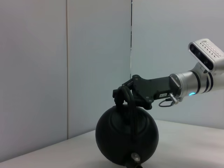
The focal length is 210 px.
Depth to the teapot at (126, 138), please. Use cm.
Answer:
38.4 cm
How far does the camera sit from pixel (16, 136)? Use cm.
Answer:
53.1 cm
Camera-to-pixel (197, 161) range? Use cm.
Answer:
50.3 cm
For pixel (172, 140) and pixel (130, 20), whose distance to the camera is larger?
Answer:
pixel (130, 20)
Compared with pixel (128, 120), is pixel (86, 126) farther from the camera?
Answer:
yes
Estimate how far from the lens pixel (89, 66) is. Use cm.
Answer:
74.7 cm
